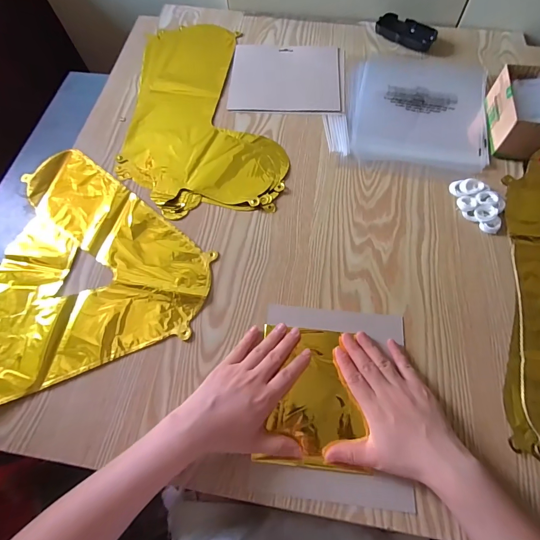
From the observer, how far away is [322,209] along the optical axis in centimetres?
49.4

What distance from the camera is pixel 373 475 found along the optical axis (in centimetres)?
37.5

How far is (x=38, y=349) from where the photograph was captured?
17.46 inches

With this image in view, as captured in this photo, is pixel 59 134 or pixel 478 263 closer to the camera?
pixel 478 263

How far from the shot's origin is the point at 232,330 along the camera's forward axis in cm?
43.6

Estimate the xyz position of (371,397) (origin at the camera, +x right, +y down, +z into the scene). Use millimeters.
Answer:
(107, 132, 381)

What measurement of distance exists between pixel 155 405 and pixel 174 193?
0.29 meters

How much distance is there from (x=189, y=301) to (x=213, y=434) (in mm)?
160

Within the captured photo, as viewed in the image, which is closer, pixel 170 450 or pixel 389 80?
pixel 170 450

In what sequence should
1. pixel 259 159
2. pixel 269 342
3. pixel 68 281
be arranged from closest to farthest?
pixel 269 342 → pixel 68 281 → pixel 259 159

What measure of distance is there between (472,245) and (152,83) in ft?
1.97

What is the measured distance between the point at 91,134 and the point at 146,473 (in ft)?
1.67

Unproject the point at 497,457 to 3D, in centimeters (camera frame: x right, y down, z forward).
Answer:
(23.4, 19.0, 37.5)

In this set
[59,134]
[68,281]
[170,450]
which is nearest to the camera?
[170,450]

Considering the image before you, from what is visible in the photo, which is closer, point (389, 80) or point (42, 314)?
point (42, 314)

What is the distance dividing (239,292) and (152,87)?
1.412ft

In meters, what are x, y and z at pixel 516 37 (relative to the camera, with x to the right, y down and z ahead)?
(0.481, -0.455, 0.628)

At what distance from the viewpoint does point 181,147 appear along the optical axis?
0.55 meters

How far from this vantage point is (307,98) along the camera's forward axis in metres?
0.58

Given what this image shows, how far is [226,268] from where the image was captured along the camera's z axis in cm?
46.8

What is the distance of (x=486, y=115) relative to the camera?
0.54 metres

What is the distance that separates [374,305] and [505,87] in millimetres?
388

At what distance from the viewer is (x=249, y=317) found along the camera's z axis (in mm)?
441
